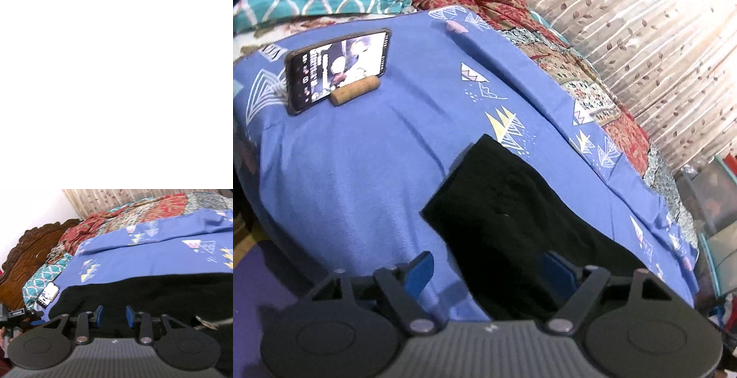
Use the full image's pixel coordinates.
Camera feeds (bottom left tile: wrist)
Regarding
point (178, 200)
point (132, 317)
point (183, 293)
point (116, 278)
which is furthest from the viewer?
point (178, 200)

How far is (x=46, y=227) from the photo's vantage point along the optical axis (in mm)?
1036

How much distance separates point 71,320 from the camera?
3.30 inches

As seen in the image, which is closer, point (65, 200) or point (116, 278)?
point (116, 278)

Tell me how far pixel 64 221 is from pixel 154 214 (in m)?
1.315

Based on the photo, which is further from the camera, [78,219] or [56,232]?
[78,219]

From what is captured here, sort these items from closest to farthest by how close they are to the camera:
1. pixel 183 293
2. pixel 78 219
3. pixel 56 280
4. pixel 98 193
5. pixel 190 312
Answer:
pixel 190 312 → pixel 183 293 → pixel 56 280 → pixel 98 193 → pixel 78 219

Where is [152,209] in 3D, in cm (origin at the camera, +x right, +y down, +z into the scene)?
(24.0, -46.0, 53.8)

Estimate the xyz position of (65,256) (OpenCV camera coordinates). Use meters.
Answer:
(-0.449, -0.245, 0.914)

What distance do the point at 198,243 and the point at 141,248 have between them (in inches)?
9.79

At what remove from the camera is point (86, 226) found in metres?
0.954

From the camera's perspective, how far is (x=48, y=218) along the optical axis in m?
1.071

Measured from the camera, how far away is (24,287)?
0.741 metres

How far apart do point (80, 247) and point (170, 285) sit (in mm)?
848

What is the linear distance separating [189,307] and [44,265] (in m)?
1.123

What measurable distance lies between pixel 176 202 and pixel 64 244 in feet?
3.532

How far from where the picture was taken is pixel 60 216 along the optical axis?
3.953 ft

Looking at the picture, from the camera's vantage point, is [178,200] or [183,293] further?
[178,200]

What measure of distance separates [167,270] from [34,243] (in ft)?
4.277

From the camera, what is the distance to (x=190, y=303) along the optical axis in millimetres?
154

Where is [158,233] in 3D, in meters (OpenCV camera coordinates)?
(0.210, -0.229, 0.445)

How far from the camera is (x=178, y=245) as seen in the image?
0.332 m

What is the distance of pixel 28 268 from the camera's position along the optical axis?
2.958 feet
